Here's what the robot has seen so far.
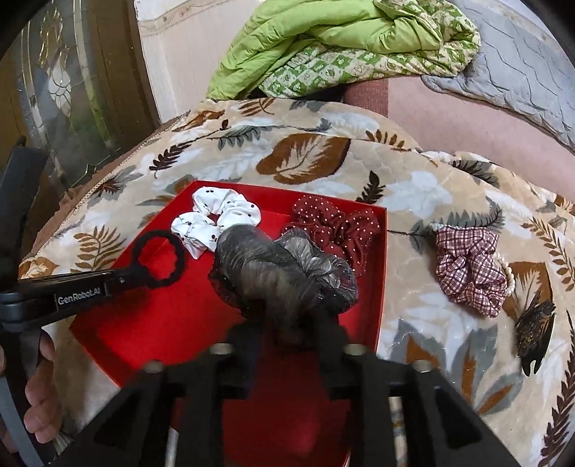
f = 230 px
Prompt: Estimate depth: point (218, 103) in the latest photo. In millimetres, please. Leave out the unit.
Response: 527

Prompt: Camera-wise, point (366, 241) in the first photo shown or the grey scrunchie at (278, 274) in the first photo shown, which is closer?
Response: grey scrunchie at (278, 274) in the first photo shown

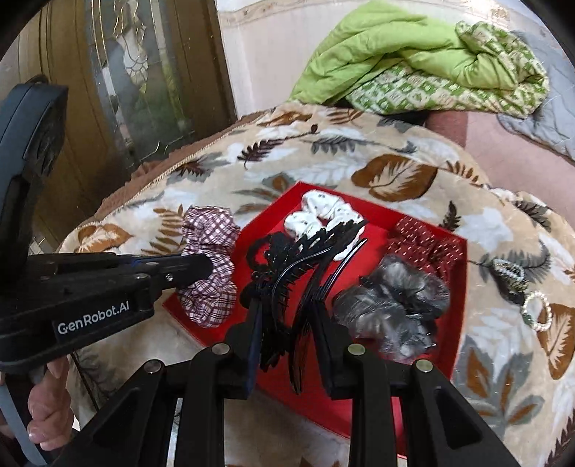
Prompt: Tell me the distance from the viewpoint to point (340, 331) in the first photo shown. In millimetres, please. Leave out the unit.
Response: 92

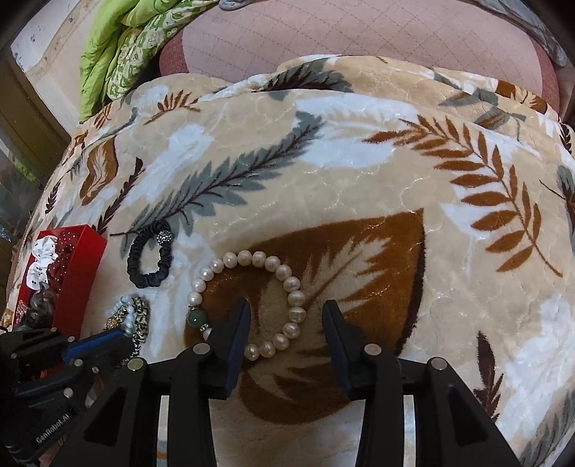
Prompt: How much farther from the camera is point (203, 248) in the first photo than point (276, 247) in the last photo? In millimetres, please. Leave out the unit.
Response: 68

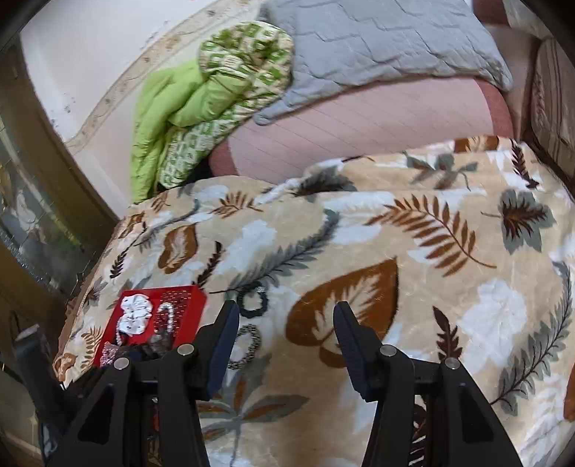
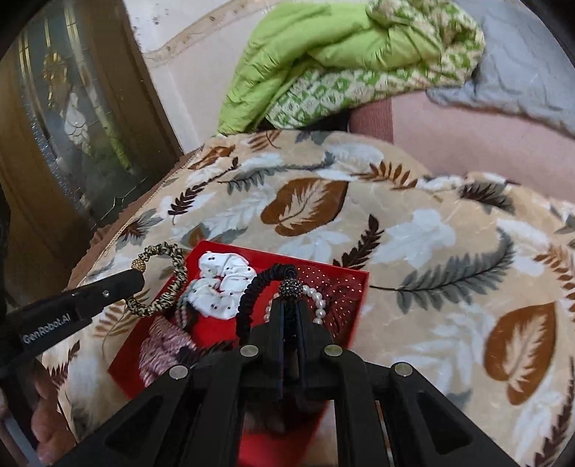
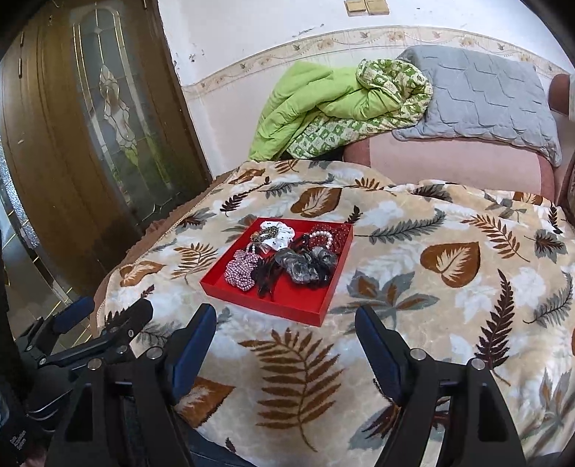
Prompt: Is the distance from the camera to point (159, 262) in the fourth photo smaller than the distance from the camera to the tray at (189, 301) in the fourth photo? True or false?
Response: False.

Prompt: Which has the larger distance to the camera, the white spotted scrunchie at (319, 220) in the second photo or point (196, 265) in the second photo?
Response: white spotted scrunchie at (319, 220) in the second photo

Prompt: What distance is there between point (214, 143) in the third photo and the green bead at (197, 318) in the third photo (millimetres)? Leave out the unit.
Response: 171

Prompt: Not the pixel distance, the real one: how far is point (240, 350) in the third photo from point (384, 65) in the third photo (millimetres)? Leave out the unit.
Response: 313

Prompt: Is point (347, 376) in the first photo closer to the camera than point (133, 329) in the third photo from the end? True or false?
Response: True.

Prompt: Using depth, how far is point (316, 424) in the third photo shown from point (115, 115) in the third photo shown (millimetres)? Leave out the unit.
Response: 607

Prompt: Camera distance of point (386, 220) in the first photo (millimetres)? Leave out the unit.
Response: 200

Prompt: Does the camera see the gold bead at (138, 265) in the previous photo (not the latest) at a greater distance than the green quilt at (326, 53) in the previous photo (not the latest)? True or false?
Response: False.

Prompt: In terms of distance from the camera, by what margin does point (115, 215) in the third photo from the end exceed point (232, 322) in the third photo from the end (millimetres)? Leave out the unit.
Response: 912

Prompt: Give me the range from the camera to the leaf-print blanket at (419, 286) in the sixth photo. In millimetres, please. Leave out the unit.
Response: 328

